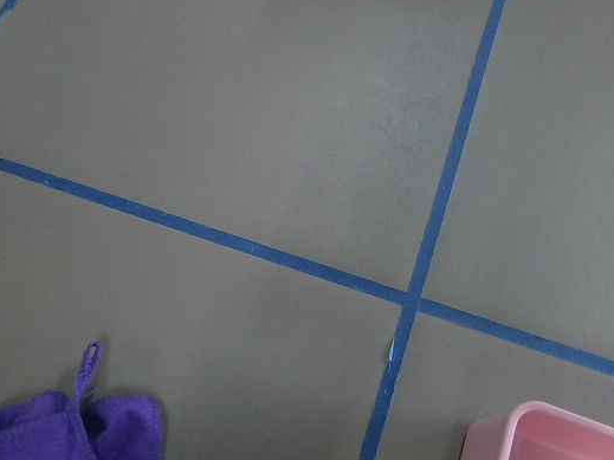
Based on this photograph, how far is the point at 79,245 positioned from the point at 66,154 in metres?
0.077

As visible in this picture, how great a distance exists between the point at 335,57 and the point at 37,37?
253 millimetres

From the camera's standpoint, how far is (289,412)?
36.7 centimetres

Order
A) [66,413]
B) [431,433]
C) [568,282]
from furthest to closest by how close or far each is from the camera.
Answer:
[568,282] > [431,433] > [66,413]

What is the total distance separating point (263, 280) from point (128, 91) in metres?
0.193

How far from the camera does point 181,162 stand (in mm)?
421

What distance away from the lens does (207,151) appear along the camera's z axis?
0.424m

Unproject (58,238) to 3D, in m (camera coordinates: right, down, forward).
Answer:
(-0.184, 0.006, 0.403)

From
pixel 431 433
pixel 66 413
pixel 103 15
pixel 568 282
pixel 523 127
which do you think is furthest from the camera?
pixel 103 15

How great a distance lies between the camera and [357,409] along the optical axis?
36.7 centimetres

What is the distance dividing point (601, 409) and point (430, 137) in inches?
8.75

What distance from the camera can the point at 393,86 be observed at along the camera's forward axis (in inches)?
17.29

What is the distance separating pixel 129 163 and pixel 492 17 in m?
0.323

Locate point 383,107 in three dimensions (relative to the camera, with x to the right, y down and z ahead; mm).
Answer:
(61, -98, 434)

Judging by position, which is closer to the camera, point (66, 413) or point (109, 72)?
point (66, 413)

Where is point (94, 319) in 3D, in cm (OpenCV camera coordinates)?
(-15.0, 6.3, 38.6)

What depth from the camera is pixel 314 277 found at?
1.290ft

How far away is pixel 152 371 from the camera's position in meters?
0.375

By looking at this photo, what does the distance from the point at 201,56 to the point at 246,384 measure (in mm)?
265

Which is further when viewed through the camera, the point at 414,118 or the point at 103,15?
the point at 103,15

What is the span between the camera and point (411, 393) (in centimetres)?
36.9

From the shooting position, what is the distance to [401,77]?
44.2 centimetres

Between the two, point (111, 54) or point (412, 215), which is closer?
point (412, 215)
